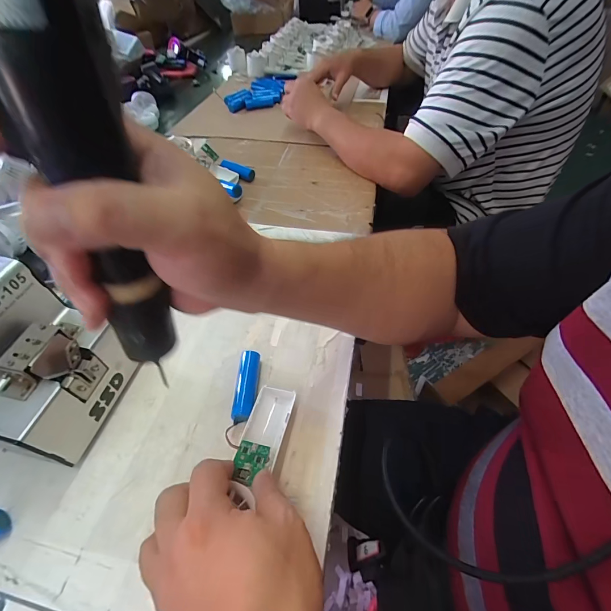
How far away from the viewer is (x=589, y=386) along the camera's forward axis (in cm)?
21.0

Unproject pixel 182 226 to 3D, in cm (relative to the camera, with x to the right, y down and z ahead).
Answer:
(-5.3, -3.4, 13.8)

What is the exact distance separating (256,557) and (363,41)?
1.427m

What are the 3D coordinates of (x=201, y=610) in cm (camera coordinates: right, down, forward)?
(-5.4, 15.9, 16.6)

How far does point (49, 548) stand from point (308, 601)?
0.772ft

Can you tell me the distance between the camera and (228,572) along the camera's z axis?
172 mm

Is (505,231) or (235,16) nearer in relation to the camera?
(505,231)

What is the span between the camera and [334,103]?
760 millimetres

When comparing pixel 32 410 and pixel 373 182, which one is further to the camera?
pixel 373 182

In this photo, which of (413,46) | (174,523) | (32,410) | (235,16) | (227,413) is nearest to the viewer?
(174,523)

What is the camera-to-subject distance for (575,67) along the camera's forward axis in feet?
1.640

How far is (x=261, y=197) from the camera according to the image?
56.8cm

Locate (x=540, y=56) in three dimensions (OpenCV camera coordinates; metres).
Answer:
(0.346, -0.367, 0.468)

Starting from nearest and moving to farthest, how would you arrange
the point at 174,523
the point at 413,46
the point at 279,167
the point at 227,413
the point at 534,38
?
the point at 174,523 → the point at 227,413 → the point at 534,38 → the point at 279,167 → the point at 413,46

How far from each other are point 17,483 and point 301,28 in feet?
4.977

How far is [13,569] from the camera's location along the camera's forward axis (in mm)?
256

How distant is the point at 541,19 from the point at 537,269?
428 millimetres

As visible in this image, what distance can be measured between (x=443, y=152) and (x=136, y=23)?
1558 mm

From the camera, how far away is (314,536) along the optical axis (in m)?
0.257

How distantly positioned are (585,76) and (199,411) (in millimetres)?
770

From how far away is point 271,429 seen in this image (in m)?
0.322

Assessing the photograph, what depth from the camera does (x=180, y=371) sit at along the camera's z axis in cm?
35.1

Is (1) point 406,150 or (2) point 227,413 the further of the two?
(1) point 406,150
